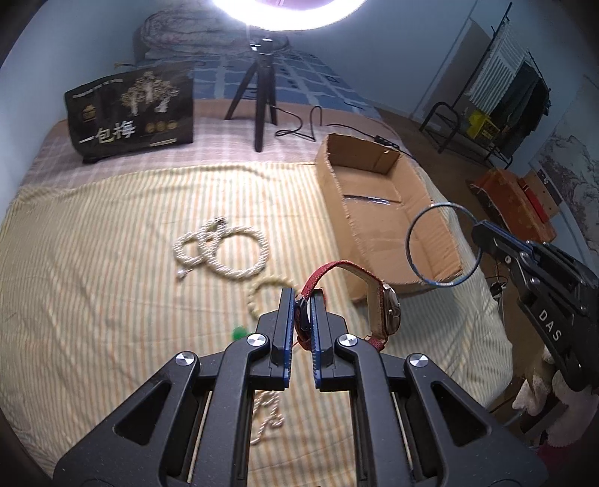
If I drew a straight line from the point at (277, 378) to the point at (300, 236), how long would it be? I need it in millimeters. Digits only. 239
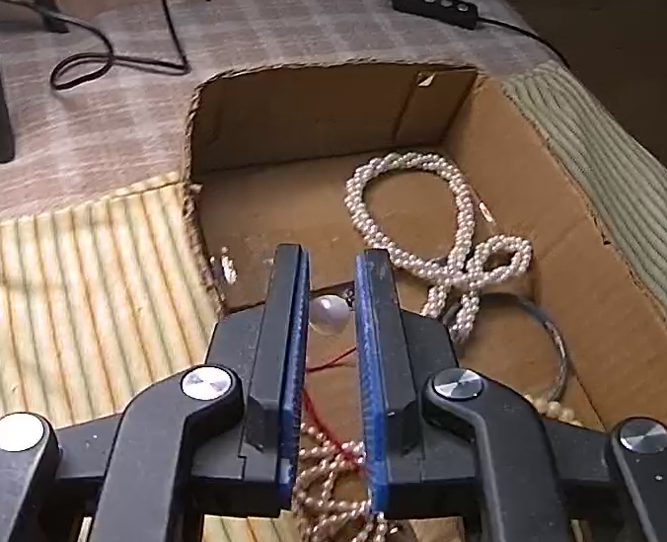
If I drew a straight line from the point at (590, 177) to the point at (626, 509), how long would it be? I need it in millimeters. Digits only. 343
